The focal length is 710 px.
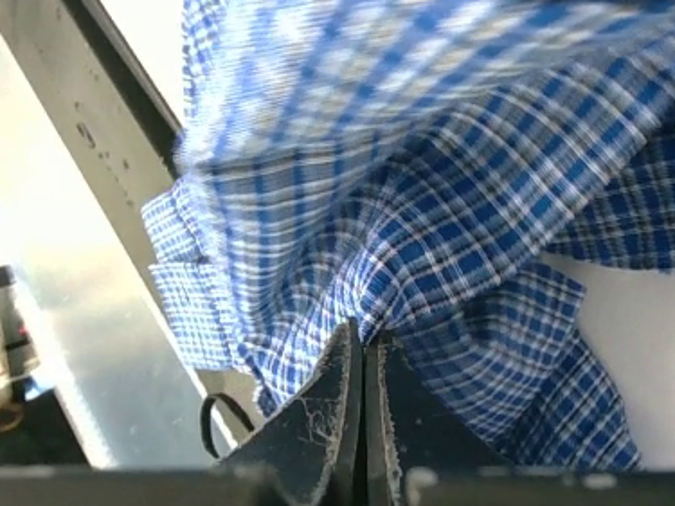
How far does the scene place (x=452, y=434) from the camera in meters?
0.089

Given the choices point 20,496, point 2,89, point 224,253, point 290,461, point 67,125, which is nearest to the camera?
point 20,496

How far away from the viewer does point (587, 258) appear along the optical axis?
163 mm

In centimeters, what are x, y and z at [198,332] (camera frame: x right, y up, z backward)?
(-7.9, -4.5, -40.6)

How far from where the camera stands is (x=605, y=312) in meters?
0.188

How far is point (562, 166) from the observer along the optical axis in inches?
5.32

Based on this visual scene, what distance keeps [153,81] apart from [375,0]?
1.028ft

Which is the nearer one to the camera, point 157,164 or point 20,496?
point 20,496

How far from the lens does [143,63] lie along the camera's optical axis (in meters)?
0.384

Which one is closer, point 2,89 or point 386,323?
point 386,323

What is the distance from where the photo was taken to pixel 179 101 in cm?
36.1

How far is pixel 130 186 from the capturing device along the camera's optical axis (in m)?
0.450

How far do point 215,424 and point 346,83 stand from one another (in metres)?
0.385

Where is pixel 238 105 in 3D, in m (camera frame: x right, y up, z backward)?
(-0.015, 0.023, -0.110)

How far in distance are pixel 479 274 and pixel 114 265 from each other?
42.7 cm

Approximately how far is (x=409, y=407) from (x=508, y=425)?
0.090 meters

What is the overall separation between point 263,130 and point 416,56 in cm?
2.9

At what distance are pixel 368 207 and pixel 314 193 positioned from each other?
0.68 inches

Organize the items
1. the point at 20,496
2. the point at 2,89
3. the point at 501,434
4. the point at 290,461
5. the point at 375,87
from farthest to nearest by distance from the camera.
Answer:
1. the point at 2,89
2. the point at 501,434
3. the point at 375,87
4. the point at 290,461
5. the point at 20,496

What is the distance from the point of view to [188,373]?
18.70 inches

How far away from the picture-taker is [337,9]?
0.091m

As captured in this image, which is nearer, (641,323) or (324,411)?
(324,411)

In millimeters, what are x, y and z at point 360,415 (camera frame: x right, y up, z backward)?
(3, -23, -101)
